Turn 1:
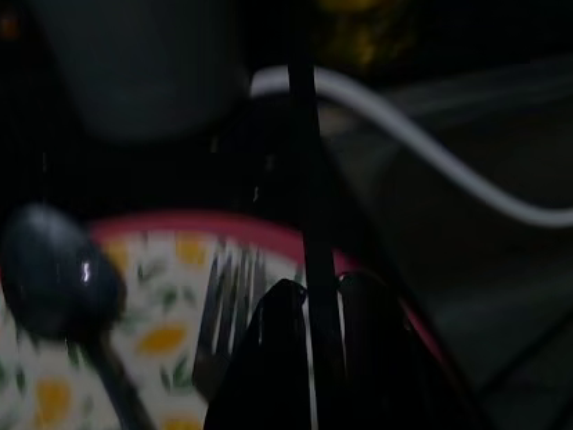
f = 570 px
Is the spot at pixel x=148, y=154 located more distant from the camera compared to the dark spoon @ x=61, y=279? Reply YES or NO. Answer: YES
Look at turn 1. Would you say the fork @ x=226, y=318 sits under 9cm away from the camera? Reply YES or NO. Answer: NO
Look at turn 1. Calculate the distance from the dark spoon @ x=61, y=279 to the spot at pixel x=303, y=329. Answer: About 14.4cm, straight-line.
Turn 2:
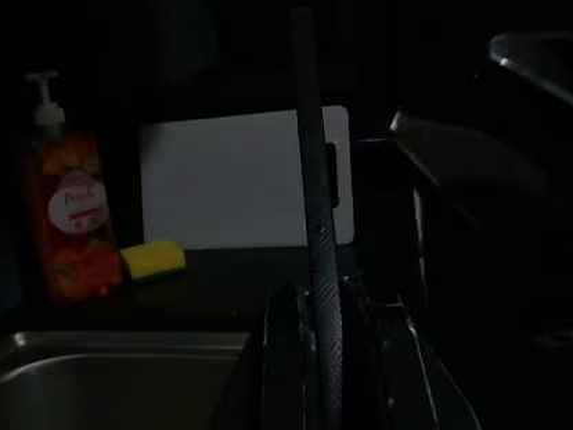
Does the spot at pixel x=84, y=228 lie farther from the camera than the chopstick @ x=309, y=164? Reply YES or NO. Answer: YES
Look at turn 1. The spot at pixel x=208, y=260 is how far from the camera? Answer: Looks like 22.2cm.
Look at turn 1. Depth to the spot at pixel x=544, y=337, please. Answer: 45.5cm or so.
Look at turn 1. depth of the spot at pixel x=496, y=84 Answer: 37.8cm or so.
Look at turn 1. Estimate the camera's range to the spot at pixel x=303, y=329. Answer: Roughly 8.7cm from the viewpoint.
